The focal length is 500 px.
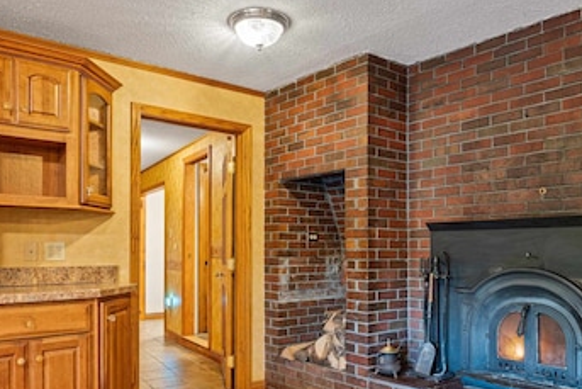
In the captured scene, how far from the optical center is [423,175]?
3.44 m

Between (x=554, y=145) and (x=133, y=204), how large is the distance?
2.59 meters

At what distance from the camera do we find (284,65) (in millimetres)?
3636

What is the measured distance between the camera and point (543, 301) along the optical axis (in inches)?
102

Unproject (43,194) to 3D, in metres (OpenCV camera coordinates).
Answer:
(-1.51, 0.01, 3.06)

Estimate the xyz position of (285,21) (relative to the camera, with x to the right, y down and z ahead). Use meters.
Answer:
(-0.03, -0.93, 2.91)

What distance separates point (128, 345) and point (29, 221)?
37.5 inches

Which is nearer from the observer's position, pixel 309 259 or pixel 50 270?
pixel 50 270

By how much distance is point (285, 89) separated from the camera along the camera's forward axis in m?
4.02

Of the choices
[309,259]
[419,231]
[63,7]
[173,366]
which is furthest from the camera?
[173,366]

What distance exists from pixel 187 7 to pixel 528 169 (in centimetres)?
206

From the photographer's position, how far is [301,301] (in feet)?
13.0

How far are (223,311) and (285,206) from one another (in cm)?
112

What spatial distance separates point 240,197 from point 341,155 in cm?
98

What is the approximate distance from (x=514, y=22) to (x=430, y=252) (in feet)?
4.64

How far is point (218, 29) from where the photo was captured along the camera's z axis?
9.94 feet

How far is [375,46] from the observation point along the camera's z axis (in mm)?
3313

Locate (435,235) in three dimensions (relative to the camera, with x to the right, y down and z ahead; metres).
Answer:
(0.95, 0.28, 3.29)

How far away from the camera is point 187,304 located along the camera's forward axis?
5965 millimetres

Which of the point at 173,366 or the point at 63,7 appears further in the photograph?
the point at 173,366

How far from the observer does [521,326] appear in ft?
8.73

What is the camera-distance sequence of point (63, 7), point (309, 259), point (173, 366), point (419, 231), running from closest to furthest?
point (63, 7) → point (419, 231) → point (309, 259) → point (173, 366)

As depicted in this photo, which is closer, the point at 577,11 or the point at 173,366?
the point at 577,11
